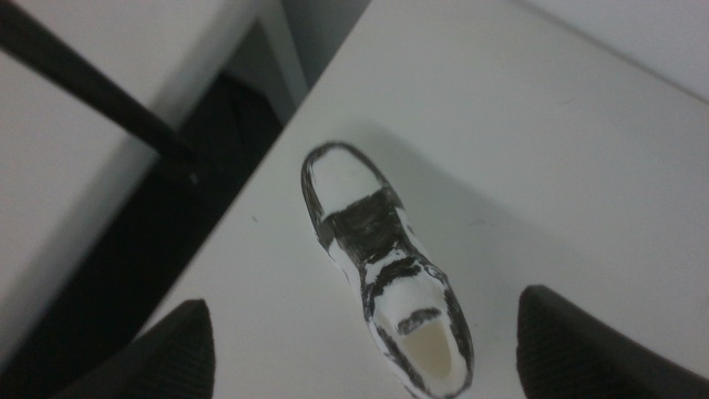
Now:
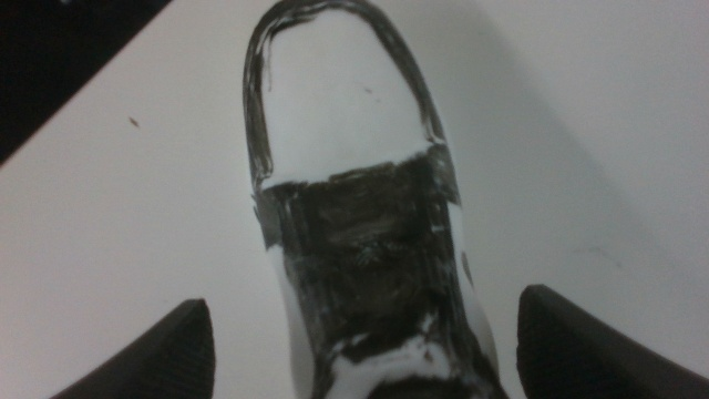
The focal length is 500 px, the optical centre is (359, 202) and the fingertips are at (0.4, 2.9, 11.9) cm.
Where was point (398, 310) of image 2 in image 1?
[384, 243]
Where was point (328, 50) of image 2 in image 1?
[334, 162]
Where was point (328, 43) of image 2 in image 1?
[333, 160]
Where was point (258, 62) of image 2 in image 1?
[308, 175]
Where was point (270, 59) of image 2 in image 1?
[313, 172]
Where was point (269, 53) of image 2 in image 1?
[312, 170]
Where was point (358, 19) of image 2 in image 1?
[343, 149]
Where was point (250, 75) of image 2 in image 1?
[306, 180]
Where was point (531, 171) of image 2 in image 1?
[435, 191]
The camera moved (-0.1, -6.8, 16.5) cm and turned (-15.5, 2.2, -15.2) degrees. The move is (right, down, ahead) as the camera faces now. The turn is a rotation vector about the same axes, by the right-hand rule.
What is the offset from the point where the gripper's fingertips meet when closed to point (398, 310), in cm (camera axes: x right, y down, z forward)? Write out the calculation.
Match in image 1: (384, 243)
Lens distortion: small
Corrected for the turn = (384, 243) rotated by (15.5, -2.2, 15.2) degrees = (371, 111)
Disparity in y = 111 - 310 = -199 px
Pixels from centre = 111 - 202 = -91 px
Depth = (focal length · move down - pixels from centre · move ahead) / disparity = (500 · (-6.8) - (-91) · 16.5) / (-199) = (-3400 - (-1501.5)) / (-199) = -1898.5 / (-199) = 9.5 cm
Right of the camera = (x - centre x) · depth / focal length = (398 - 359) · 9.5 / 500 = 0.7 cm
Down from the camera = (y - centre y) · depth / focal length = (310 - 202) · 9.5 / 500 = 2.1 cm
From the fingertips = (right, down, depth) - fingertips = (0.7, 2.1, 9.5) - (0.4, 2.9, 11.9) = (0.3, -0.8, -2.4) cm
Between the fingers? maybe
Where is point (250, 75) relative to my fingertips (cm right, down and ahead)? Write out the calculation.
Match in image 1: (306, 180)
Lens distortion: too large to triangulate
Estimated depth ≈ 11.0 cm
Right of the camera = (x - centre x) · depth / focal length = (250 - 359) · 11.0 / 500 = -2.4 cm
Down from the camera = (y - centre y) · depth / focal length = (75 - 202) · 11.0 / 500 = -2.8 cm
From the fingertips = (right, down, depth) - fingertips = (-2.4, -2.8, 11.0) - (0.4, 2.9, 11.9) = (-2.8, -5.7, -0.9) cm
Between the fingers? no
